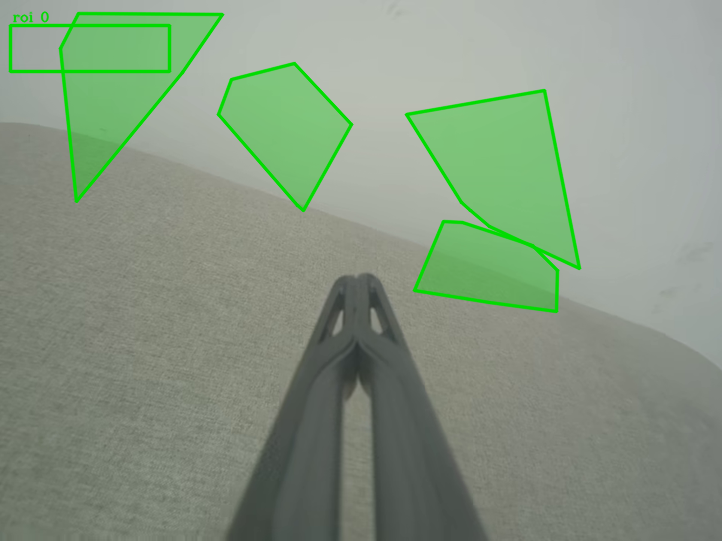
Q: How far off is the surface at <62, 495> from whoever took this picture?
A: 15.8 centimetres
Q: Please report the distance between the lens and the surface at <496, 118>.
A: 56.7 centimetres
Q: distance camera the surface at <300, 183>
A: 63.2 centimetres
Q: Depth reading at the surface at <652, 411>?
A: 34.6 centimetres
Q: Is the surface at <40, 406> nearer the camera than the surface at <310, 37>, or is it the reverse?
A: The surface at <40, 406>
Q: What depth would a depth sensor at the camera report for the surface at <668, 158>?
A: 59.5 centimetres
